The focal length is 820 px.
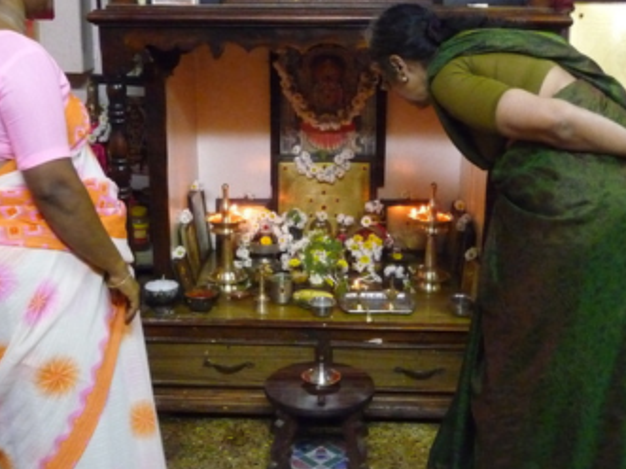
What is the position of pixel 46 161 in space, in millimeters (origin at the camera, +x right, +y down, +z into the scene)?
(-515, -140, 1580)

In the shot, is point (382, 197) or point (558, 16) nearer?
point (558, 16)

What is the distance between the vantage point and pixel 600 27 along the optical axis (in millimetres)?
3207

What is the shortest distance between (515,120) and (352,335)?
123 centimetres

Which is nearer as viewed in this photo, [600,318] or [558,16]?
[600,318]

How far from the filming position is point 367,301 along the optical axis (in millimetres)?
2954

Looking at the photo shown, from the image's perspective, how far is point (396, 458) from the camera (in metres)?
2.67

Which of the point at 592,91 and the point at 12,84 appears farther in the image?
the point at 592,91

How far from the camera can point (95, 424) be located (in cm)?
177

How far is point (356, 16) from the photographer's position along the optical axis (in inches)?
100

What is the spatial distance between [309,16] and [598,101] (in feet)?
3.31

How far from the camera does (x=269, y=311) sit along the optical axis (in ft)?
9.58

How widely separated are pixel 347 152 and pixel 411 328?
961 millimetres

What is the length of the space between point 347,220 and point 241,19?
116 centimetres

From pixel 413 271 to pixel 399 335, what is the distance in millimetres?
493

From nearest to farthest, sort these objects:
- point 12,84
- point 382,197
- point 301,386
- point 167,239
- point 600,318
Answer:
point 12,84 < point 600,318 < point 301,386 < point 167,239 < point 382,197

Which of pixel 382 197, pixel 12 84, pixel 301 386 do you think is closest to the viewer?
pixel 12 84

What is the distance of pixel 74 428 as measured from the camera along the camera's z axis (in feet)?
5.72

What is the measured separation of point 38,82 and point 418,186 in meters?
2.20

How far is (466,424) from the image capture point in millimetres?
2208

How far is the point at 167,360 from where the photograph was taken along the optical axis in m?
2.89

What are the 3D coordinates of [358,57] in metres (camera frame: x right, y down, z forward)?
(0.16, -0.64, 2.98)

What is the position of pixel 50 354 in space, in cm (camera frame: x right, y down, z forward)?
(-55, 25, 170)
